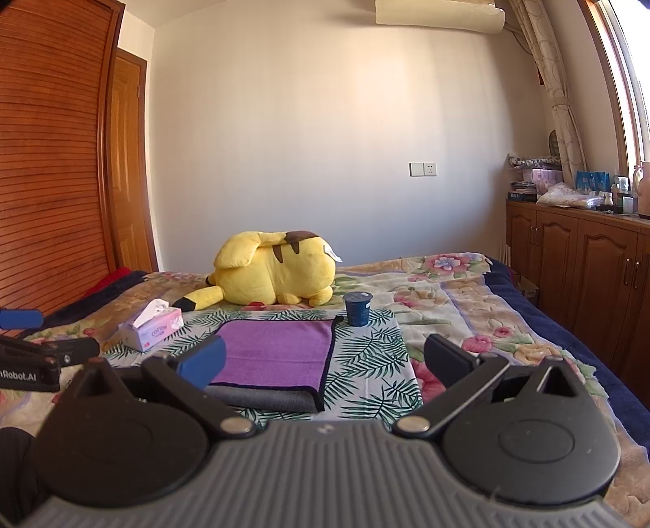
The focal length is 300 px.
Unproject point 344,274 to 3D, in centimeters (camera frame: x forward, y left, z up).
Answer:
(108.6, -6.3, -2.3)

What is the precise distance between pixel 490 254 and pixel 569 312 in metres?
0.781

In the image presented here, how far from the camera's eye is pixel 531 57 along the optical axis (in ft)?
4.450

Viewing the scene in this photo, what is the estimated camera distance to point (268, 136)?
5.700 feet

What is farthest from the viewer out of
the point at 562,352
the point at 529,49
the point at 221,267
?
the point at 529,49

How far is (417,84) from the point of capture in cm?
155.8

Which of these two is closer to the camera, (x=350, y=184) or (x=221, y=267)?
(x=221, y=267)

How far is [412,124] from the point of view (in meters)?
1.630

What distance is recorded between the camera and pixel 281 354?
55.5cm

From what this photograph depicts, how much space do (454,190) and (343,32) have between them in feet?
4.144

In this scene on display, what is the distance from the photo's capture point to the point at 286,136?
5.670 feet

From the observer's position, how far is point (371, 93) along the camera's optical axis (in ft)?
5.276

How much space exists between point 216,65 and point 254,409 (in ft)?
6.988

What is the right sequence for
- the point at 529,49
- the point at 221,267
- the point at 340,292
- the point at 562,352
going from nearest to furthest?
the point at 562,352 < the point at 221,267 < the point at 340,292 < the point at 529,49

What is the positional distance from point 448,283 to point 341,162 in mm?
1112

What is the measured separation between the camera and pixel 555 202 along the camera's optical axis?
1130 millimetres

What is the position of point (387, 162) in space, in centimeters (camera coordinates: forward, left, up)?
(170.8, -36.1, 63.5)

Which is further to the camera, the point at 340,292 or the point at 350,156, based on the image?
the point at 350,156

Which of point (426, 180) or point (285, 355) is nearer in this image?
point (285, 355)

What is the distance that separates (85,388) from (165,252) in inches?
88.94

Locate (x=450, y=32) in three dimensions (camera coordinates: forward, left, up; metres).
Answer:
(1.418, -0.824, 1.574)

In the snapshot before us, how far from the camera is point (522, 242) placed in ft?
4.924

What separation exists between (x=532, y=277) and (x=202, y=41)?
267.5 cm
